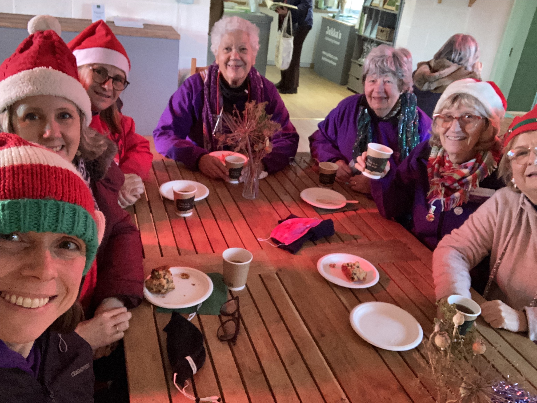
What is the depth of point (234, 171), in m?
2.125
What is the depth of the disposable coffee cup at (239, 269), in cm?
138.9
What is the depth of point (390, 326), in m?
1.308
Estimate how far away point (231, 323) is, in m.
1.257
